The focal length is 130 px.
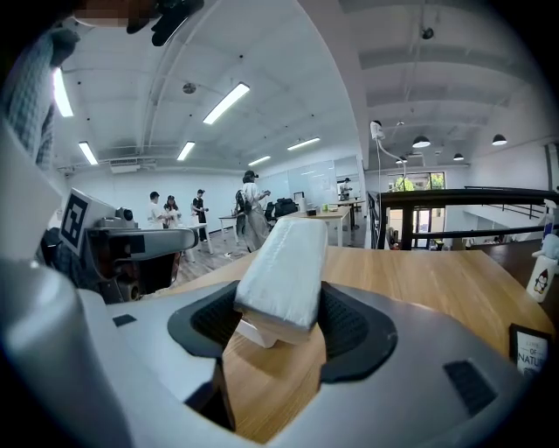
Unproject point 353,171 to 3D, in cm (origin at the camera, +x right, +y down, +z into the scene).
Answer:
(277.6, -185.1, 447.0)

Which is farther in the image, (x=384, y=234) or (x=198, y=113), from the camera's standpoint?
(x=198, y=113)

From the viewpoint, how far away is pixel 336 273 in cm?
44.1

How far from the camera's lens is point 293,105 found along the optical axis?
9.873 feet

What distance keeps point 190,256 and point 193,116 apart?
141.52 inches

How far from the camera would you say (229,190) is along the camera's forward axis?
18.872 feet

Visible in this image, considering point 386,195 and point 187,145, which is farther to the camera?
point 187,145

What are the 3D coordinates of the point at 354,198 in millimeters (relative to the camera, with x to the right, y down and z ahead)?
(2868, -844, 4688)

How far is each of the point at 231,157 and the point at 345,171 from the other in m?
4.98

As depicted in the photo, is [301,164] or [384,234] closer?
[384,234]

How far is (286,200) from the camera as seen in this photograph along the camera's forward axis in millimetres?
3819

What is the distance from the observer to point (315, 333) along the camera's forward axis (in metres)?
0.23

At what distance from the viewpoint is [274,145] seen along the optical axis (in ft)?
17.95

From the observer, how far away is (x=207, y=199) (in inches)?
199.75

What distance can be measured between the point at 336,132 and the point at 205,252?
599.1 cm

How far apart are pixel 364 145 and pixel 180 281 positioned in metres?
4.76

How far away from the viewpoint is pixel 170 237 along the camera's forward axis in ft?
0.38
